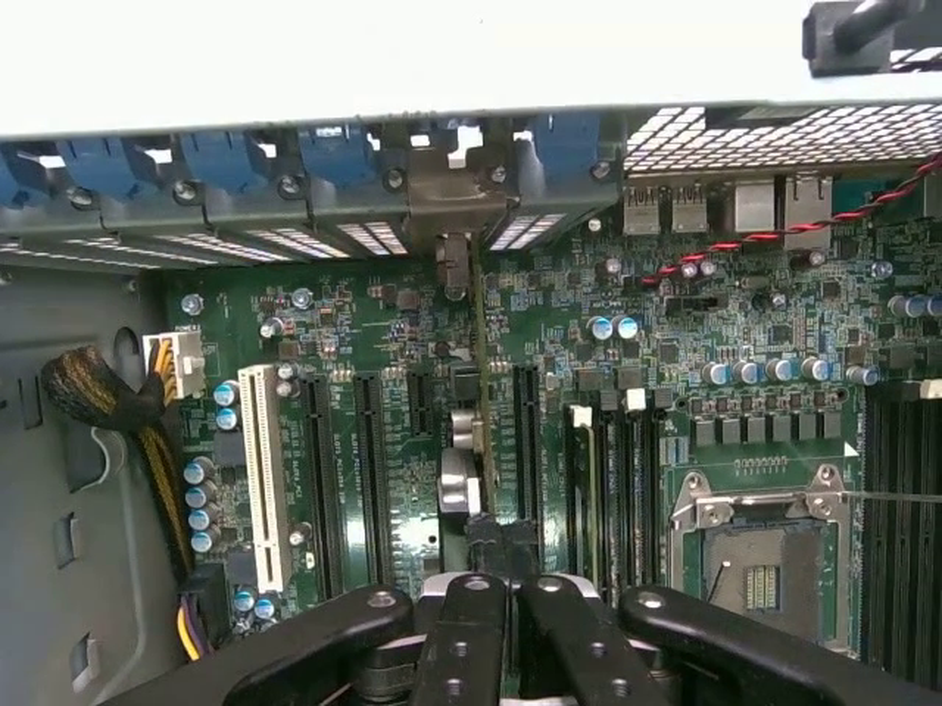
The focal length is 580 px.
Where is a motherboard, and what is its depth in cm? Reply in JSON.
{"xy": [658, 427], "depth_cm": 23.0}
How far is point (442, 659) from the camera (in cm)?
8.0
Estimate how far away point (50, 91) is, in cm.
7.1
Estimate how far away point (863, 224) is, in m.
0.23
